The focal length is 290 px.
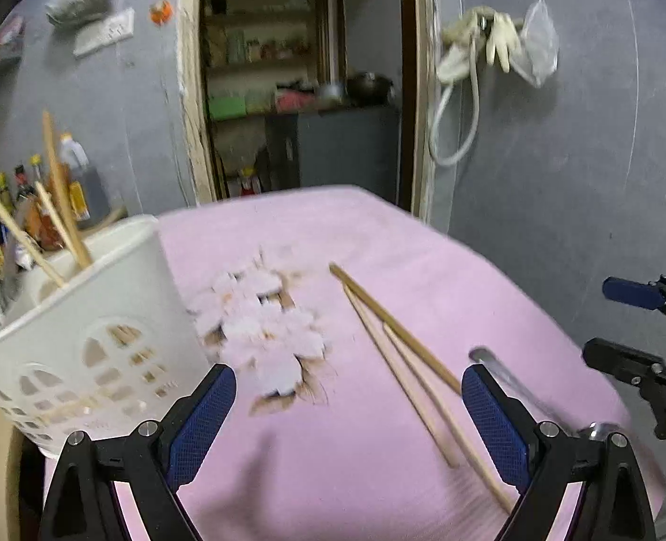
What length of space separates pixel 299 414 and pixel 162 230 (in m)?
0.388

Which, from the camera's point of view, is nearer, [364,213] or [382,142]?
[364,213]

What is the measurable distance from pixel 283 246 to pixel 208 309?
13.2 centimetres

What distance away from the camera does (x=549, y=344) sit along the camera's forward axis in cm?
19.8

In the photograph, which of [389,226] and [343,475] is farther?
[389,226]

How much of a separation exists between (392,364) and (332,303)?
0.085m

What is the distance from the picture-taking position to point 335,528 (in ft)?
0.342

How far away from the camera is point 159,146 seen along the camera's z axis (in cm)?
59.4

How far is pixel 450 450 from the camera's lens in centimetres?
13.8

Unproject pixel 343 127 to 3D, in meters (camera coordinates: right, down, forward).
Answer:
(0.039, -0.596, 1.106)

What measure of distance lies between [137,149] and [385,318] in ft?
2.384

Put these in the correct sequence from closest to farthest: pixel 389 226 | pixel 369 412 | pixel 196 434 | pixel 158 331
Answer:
1. pixel 196 434
2. pixel 158 331
3. pixel 369 412
4. pixel 389 226

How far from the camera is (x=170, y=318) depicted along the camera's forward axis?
0.429 ft

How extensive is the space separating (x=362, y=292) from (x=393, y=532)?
20.3 cm

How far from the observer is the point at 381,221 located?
39.8cm

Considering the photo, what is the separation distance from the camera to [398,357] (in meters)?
0.205

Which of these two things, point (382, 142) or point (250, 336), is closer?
point (250, 336)

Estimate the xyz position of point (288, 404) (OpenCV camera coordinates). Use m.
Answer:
(-0.030, 0.087, 0.174)

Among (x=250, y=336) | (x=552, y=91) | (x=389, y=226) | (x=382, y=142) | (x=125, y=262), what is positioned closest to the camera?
(x=125, y=262)

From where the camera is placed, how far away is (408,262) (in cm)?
30.5

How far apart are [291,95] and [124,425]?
1.865m

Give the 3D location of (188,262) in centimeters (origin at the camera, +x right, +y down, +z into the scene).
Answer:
(-18.1, -1.2, 33.4)

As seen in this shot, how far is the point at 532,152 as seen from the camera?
61.4 cm
